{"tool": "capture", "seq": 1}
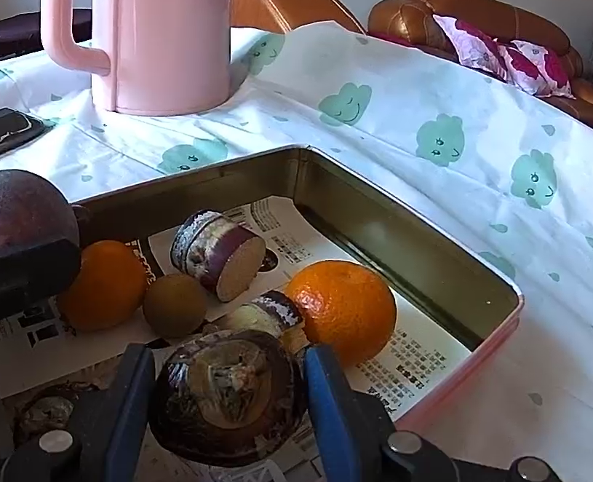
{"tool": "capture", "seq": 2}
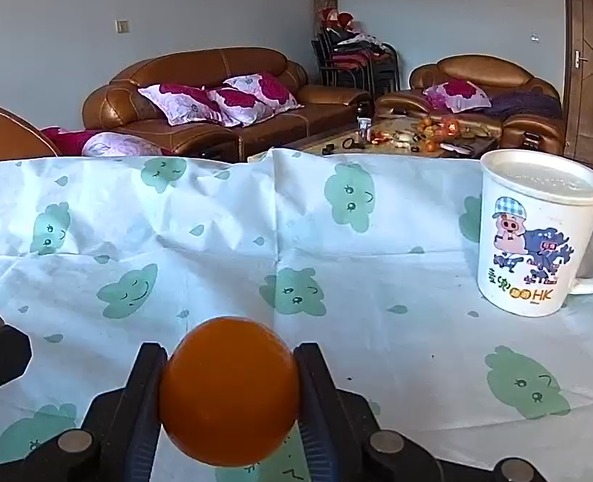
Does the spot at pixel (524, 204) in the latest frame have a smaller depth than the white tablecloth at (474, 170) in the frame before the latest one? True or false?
true
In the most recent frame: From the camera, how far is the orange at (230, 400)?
9.6 centimetres
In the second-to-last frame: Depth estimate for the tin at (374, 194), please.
21.8 centimetres
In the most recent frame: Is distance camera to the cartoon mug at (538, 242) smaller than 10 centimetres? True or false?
false
